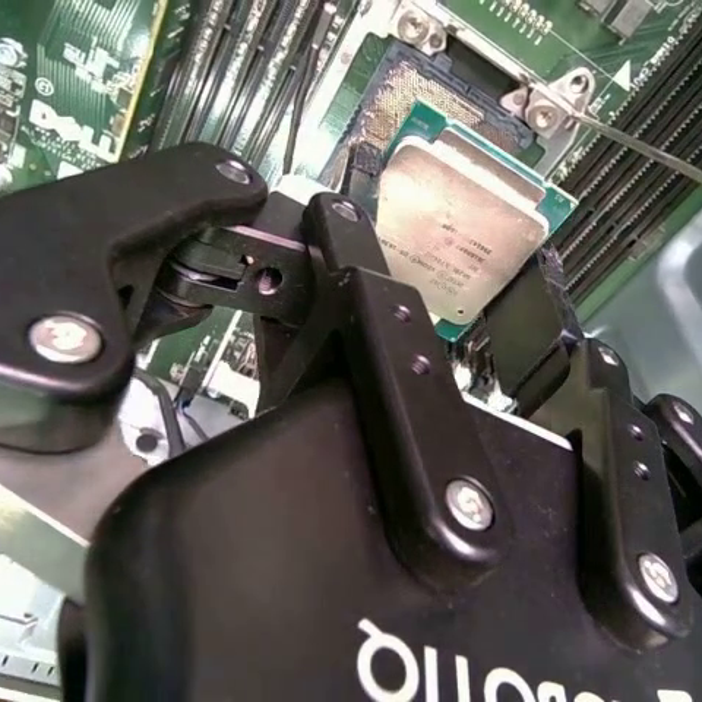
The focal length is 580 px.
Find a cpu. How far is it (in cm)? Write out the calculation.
Location: (462, 233)
Edge pixels: (382, 169), (519, 267)
Apparent size = √((519 - 382)² + (267 - 169)²) = 168 px
True size ≈ 4.4 cm
Depth = focal length × true size / apparent size = 580 × 4.4 / 168 = 15.2 cm
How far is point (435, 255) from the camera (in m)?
0.151
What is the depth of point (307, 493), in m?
0.067
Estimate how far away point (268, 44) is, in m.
0.166
